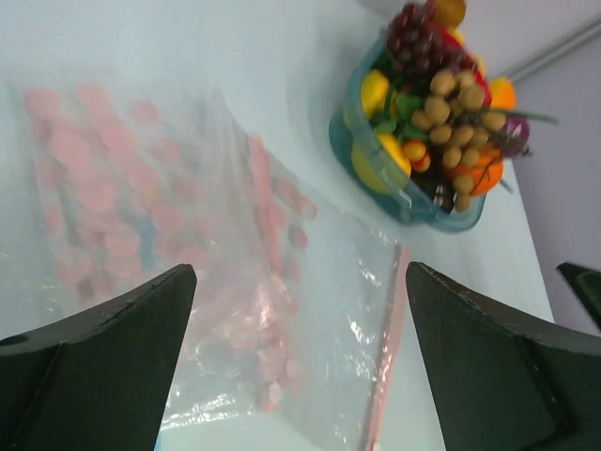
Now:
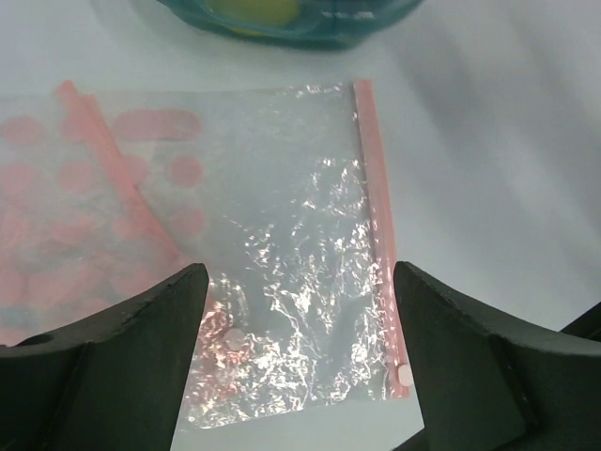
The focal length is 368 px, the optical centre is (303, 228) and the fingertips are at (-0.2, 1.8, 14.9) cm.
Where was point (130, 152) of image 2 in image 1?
[276, 203]
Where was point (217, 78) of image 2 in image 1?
[335, 194]
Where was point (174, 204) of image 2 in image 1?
[287, 253]
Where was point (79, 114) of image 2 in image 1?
[258, 159]
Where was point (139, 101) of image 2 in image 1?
[291, 178]
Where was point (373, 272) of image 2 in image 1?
[375, 370]
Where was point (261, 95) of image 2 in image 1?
[353, 219]
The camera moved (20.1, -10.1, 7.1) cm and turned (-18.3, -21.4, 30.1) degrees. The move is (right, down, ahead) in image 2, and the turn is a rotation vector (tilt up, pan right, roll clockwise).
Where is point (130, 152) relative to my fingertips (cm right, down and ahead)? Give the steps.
Same point in image 1: (276, 203)
Lens distortion: small
With the camera's turn undone = (276, 203) rotated by (18.3, 21.4, -30.1) degrees = (371, 60)
Shift in x = 371 - 130 = 241 px
Pixels from centre = 371 - 303 = 68 px
Depth = (focal length × move right - pixels from centre × move ahead) / shift = (368 × 20.1 - 68 × 7.1) / 241 = (7396.8 - 482.8) / 241 = 6914 / 241 = 28.7 cm
Right of the camera ≈ -13.7 cm
Down from the camera ≈ -6.0 cm
Offset = (right, down, depth) - fingertips = (-13.7, -6.0, 28.7) - (-0.2, 1.8, 14.9) = (-13.5, -7.8, 13.8) cm
Would closing now pinch that exact spot? no
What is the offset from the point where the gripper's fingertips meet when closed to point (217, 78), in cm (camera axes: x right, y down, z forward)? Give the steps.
Same point in image 1: (335, 194)
Lens distortion: small
With the camera's turn undone = (335, 194) rotated by (18.3, 21.4, -30.1) degrees = (428, 7)
Shift in x = 428 - 217 = 211 px
Pixels from centre = 428 - 303 = 125 px
Depth = (focal length × move right - pixels from centre × move ahead) / shift = (368 × 20.1 - 125 × 7.1) / 211 = (7396.8 - 887.5) / 211 = 6509.3 / 211 = 30.8 cm
Right of the camera = (x - centre x) × depth / focal length = (217 - 303) × 30.8 / 368 = -7.2 cm
Down from the camera = (y - centre y) × depth / focal length = (78 - 228) × 30.8 / 368 = -12.6 cm
Offset = (right, down, depth) - fingertips = (-7.2, -12.6, 30.8) - (-0.2, 1.8, 14.9) = (-7.0, -14.4, 15.9) cm
Would closing now pinch that exact spot? no
